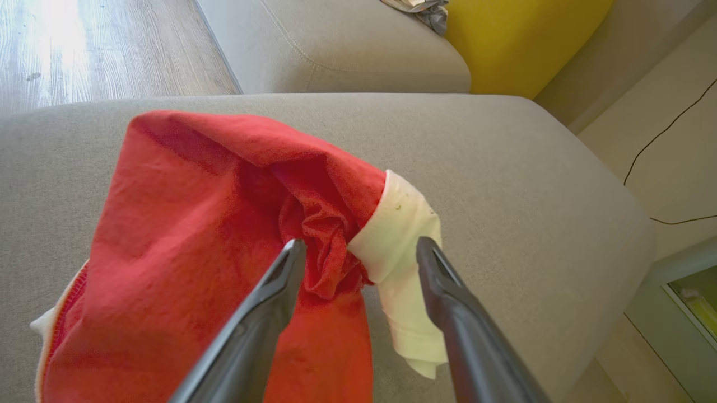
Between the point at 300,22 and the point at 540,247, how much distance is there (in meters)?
0.595

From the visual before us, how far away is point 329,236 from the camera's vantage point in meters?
0.147

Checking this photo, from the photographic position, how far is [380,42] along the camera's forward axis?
60.7 cm

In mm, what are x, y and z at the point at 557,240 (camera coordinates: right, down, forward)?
(289, 57, 395)

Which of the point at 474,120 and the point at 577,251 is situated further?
the point at 474,120

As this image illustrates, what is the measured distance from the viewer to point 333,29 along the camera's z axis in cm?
58.1

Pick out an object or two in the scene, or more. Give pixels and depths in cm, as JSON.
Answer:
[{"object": "yellow cushion", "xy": [521, 38], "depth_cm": 64.8}]

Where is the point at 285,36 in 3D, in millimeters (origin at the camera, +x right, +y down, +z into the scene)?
(-138, -316, 528)

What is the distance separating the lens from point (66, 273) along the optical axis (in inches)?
7.51

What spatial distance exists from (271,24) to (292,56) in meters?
0.111

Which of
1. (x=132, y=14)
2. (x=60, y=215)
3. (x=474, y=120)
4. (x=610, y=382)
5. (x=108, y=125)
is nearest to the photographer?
(x=60, y=215)

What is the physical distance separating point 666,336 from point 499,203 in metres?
0.969

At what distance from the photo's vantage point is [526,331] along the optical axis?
285 millimetres

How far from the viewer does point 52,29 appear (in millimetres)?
805

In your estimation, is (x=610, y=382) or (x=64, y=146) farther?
(x=610, y=382)

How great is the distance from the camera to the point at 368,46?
58.0 centimetres

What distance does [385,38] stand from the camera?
62.7cm

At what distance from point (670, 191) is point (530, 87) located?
561mm
